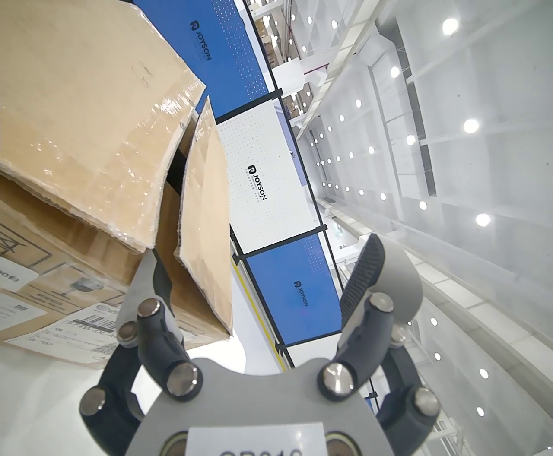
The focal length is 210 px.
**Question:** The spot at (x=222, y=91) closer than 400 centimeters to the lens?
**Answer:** yes

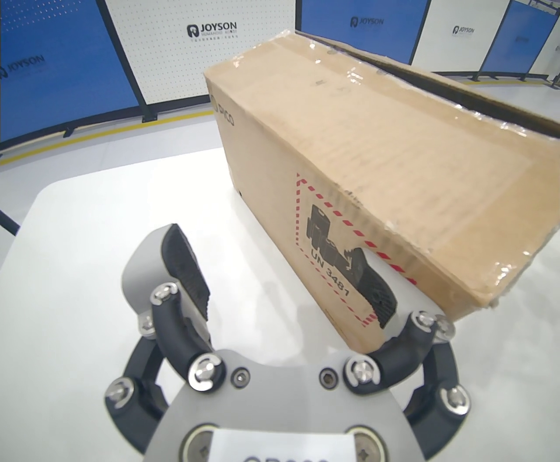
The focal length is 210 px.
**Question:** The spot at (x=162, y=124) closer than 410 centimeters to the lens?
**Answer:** yes

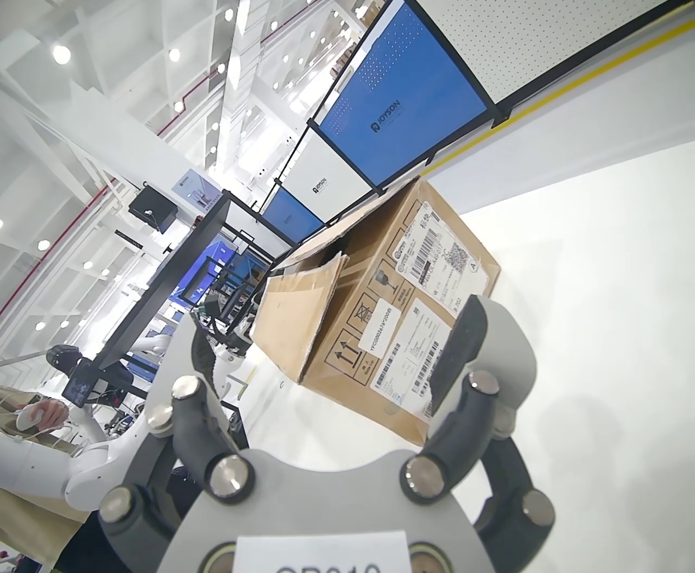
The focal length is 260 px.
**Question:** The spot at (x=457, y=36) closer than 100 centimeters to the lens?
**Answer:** no

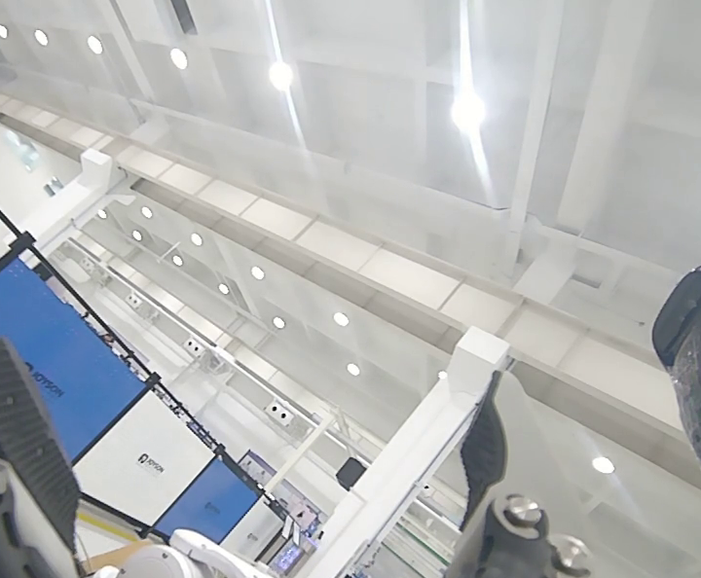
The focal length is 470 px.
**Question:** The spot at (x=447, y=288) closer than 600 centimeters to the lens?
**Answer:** no

